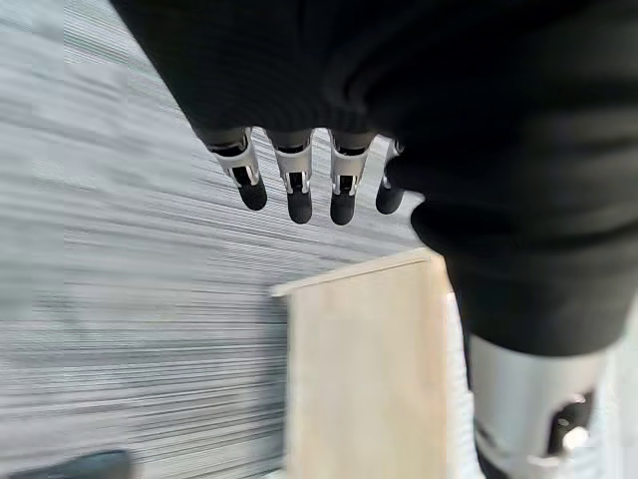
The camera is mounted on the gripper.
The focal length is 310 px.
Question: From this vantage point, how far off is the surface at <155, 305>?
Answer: 50.6 centimetres

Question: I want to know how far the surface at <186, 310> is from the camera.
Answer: 53.3 centimetres

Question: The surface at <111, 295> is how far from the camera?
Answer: 47.4 centimetres

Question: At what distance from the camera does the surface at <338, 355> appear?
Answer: 47.0 centimetres

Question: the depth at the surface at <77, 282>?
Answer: 45.2 centimetres

